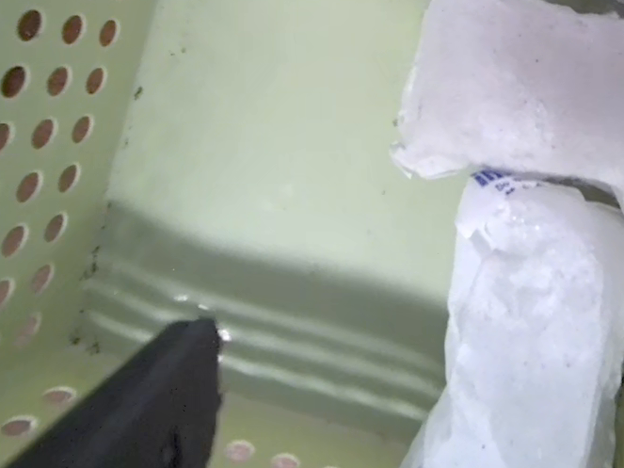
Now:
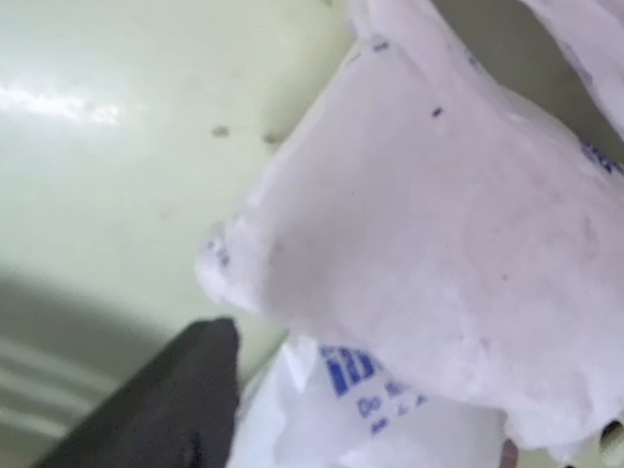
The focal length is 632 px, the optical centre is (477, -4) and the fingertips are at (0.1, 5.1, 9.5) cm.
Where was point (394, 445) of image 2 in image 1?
[526, 206]
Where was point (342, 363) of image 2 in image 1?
[482, 175]
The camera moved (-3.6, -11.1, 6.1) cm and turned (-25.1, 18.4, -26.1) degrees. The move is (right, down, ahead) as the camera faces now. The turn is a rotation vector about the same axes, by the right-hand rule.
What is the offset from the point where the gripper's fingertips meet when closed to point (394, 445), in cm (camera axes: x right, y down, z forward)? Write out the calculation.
Match in image 1: (526, 206)
Lens distortion: small
Without the rotation = (526, 206) rotated by (25.1, -18.4, 26.1) degrees = (291, -116)
Disparity in y = -116 - 445 = -561 px
Pixels from centre = -116 - (-4) = -112 px
Depth = (focal length * move down - pixels from centre * move ahead) / disparity = (632 * (-11.1) - (-112) * 6.1) / (-561) = (-7015.2 - (-683.2)) / (-561) = -6332 / (-561) = 11.3 cm
Right of the camera ~ -1.5 cm
Down from the camera ~ 7.5 cm
Offset = (right, down, depth) - fingertips = (-1.5, 7.5, 11.3) - (0.1, 5.1, 9.5) = (-1.6, 2.4, 1.8) cm
Between the fingers? no
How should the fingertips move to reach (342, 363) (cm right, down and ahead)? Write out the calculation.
Match in image 1: (482, 175)
Lens distortion: small
Without the rotation = (482, 175) rotated by (25.1, -18.4, 26.1) degrees = (259, -163)
Disparity in y = -163 - 363 = -526 px
Pixels from centre = -163 - (-4) = -159 px
Depth = (focal length * move down - pixels from centre * move ahead) / disparity = (632 * (-11.1) - (-159) * 6.1) / (-526) = (-7015.2 - (-969.9)) / (-526) = -6045.3 / (-526) = 11.5 cm
Right of the camera ~ -2.5 cm
Down from the camera ~ 6.2 cm
Offset = (right, down, depth) - fingertips = (-2.5, 6.2, 11.5) - (0.1, 5.1, 9.5) = (-2.6, 1.1, 2.0) cm
Between the fingers? no
